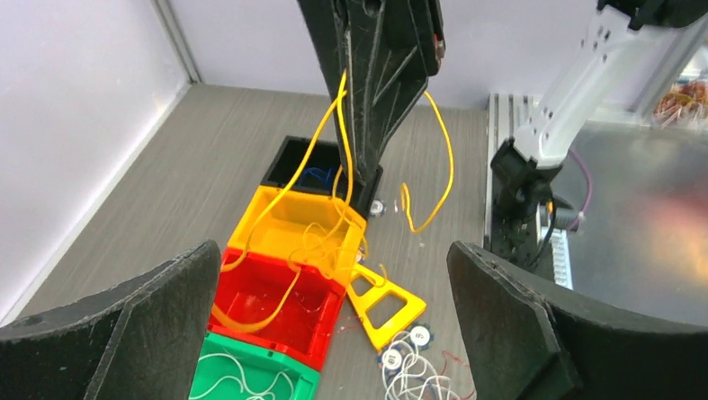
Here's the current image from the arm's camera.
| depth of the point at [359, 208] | 25.1 in |
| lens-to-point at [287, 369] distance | 19.1 in |
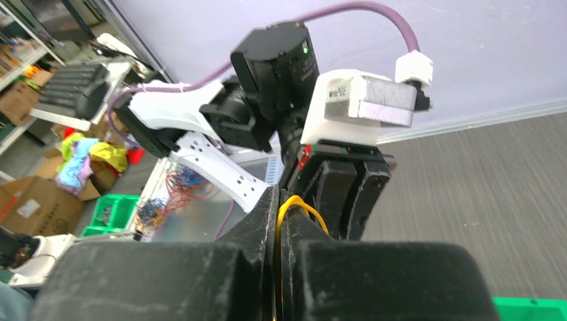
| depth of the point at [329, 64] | 26.6 in |
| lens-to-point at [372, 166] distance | 7.9 in |
